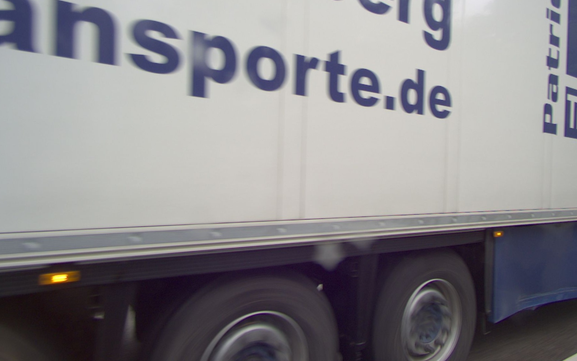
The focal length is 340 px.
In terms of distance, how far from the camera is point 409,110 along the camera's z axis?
6.70 ft

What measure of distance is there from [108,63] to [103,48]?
0.53 ft

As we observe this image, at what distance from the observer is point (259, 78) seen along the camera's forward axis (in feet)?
4.86

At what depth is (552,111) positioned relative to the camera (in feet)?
9.25

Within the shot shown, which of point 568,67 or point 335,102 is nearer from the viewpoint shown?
point 335,102

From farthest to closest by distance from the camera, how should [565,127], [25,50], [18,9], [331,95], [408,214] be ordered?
[565,127]
[408,214]
[331,95]
[25,50]
[18,9]

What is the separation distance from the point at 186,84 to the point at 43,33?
51 centimetres

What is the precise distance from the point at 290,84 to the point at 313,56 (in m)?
0.23

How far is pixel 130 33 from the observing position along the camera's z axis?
49.6 inches

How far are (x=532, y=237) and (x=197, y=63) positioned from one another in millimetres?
2819

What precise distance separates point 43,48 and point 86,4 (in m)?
0.24

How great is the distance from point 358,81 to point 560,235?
2514 millimetres

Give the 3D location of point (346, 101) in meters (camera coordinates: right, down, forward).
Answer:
(0.32, -0.42, 1.85)

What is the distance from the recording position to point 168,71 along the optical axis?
4.26 feet

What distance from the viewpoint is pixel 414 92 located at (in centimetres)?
206

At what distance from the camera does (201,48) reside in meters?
1.42

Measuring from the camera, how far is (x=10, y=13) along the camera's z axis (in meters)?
1.12

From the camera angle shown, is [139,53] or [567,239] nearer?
[139,53]

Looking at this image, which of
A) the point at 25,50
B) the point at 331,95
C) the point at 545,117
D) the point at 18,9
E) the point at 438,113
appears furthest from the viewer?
the point at 545,117

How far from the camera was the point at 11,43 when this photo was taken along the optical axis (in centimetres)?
106

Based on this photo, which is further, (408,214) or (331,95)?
(408,214)

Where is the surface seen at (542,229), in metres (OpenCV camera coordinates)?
(2.17, 0.40, 2.83)

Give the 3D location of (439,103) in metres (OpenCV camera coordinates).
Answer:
(0.98, -0.48, 2.18)
